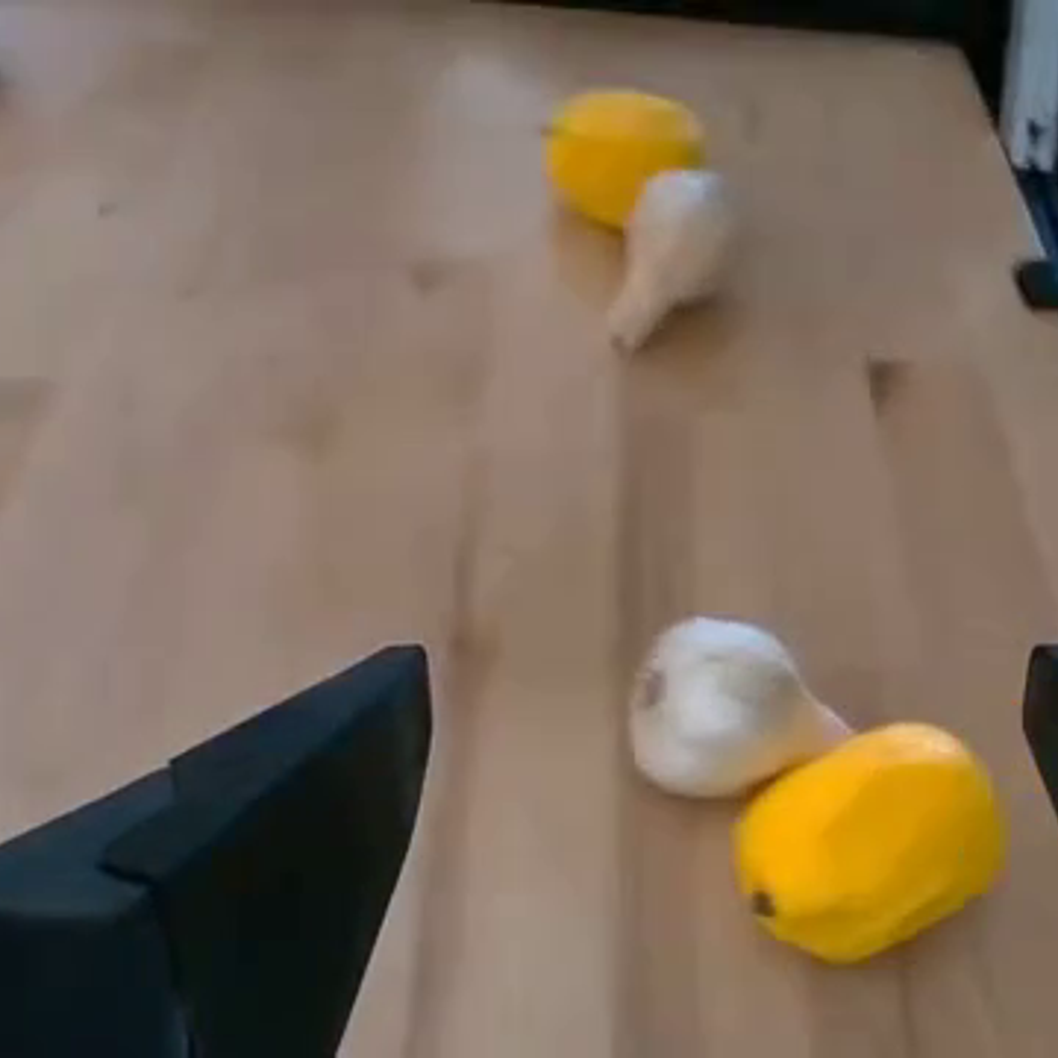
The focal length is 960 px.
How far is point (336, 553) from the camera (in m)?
0.29
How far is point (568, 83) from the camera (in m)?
0.45
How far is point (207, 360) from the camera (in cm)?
32.7
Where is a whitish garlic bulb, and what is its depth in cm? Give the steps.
Location: (721, 706)
Edge pixels: (630, 750), (796, 662)
Span in the image = √((796 − 630)² + (750 − 662)²) = 188 px
Physical span ≈ 4.8 cm
Distance = focal length × physical span / span in the image = 960 × 4.8 / 188 = 24.5 cm
